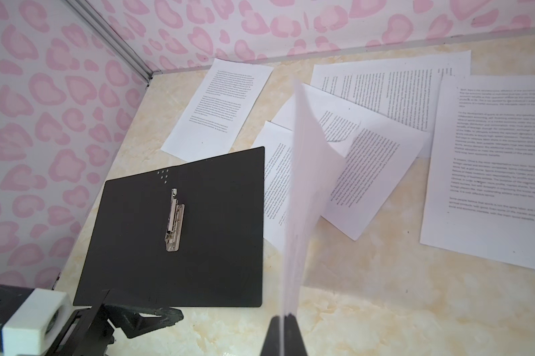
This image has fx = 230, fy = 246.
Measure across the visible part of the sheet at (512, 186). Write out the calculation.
Real span: about 29.3 cm
Edges: (512, 76), (512, 263)
Span in pixels = 263 - 76 = 187 px
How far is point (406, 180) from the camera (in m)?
0.379
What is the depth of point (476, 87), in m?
0.391
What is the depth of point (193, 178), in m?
0.536
